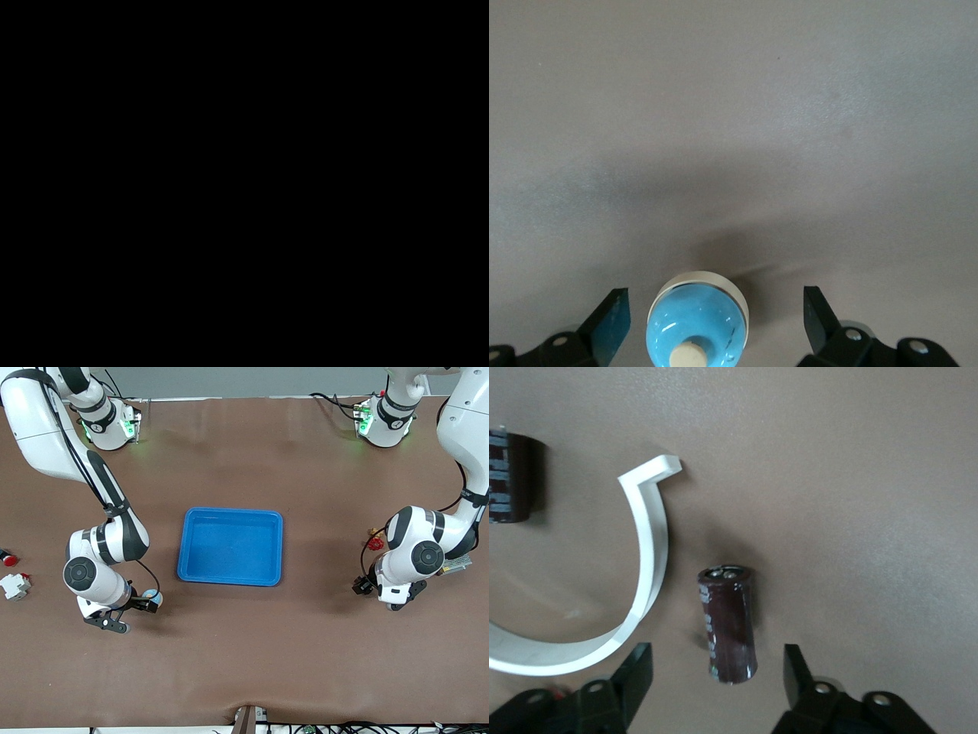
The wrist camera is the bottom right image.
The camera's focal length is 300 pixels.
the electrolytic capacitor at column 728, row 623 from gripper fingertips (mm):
29
